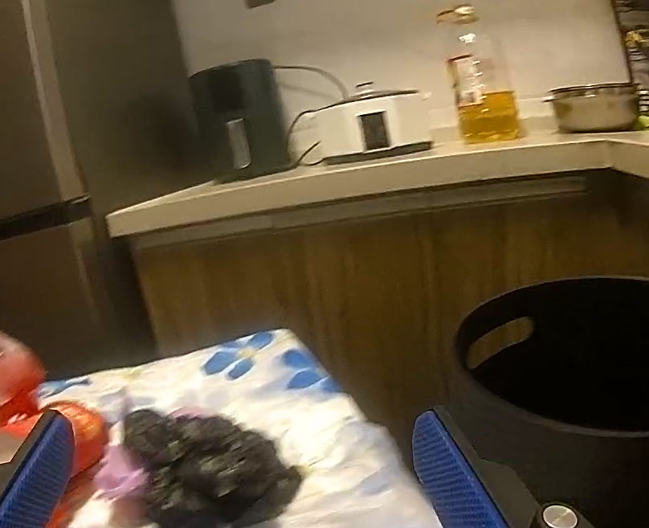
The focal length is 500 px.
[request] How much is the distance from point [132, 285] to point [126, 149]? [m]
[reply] I'd say 0.316 meters.
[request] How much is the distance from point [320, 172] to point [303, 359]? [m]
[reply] I'd say 0.461 meters.
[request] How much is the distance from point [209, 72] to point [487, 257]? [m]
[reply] I'd say 0.807 meters.
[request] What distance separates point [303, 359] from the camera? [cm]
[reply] I'd say 49.9 centimeters.
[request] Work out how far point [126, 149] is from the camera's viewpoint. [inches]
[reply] Estimated at 41.5 inches.
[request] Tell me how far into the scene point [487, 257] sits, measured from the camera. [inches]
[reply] Somewhere near 33.9 inches.
